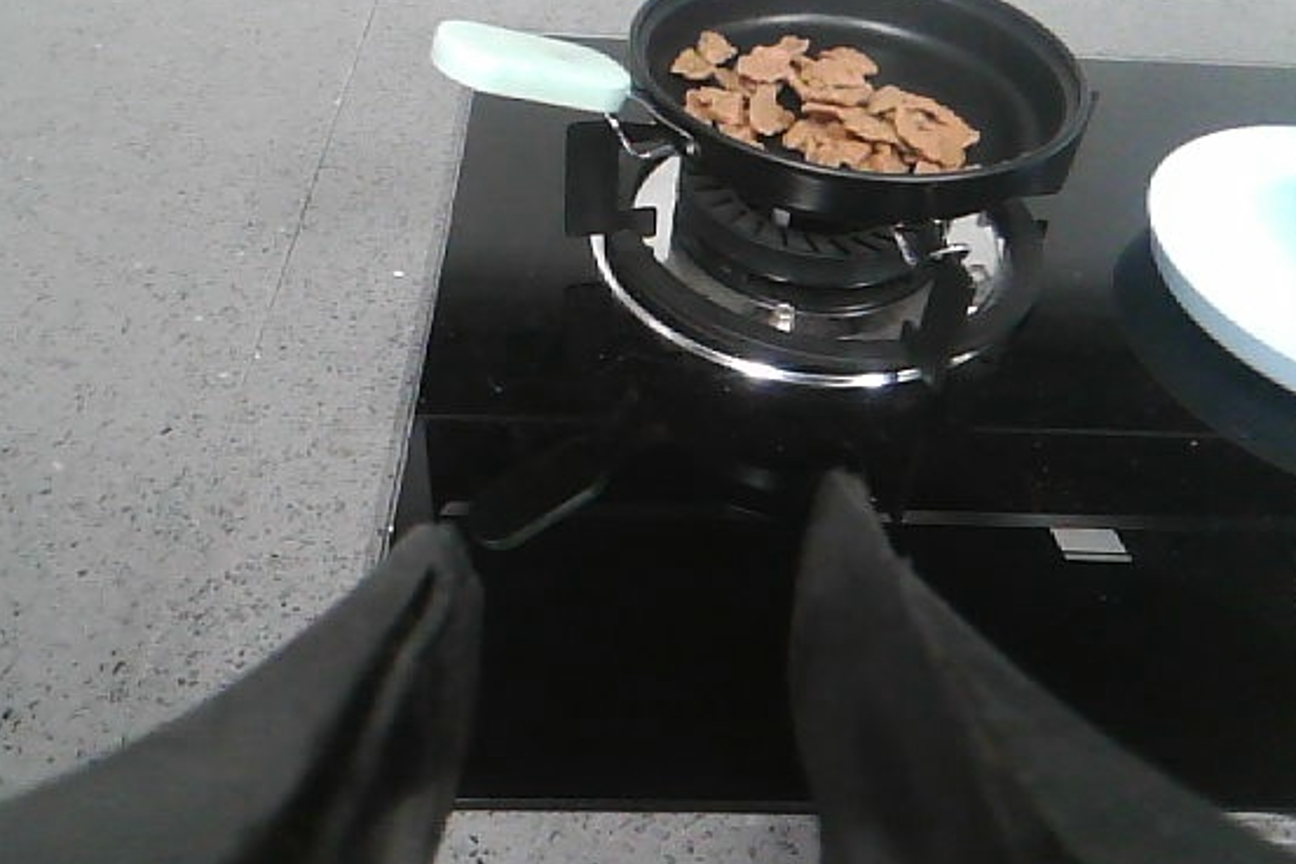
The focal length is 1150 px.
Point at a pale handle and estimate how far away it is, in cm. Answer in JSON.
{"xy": [533, 66], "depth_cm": 34.3}
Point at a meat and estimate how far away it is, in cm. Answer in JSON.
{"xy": [821, 101], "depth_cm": 42.2}
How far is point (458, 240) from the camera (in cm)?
46.8
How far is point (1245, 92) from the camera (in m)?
0.605
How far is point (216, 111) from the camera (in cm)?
53.1
